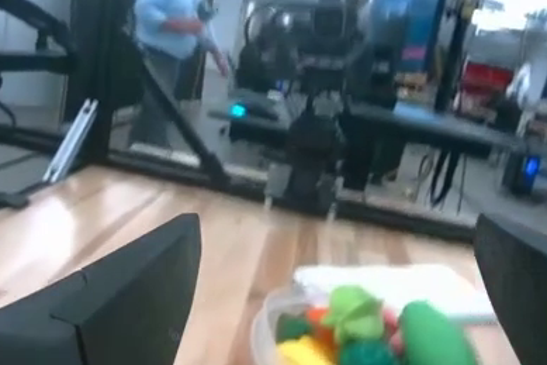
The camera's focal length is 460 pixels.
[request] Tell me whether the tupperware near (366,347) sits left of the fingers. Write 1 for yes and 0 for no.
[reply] 0
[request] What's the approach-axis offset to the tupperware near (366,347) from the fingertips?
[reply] The tupperware near (366,347) is 17.7 cm ahead.
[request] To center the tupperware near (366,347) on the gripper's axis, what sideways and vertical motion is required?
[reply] Move 4.2 cm to the right and 20.3 cm down.
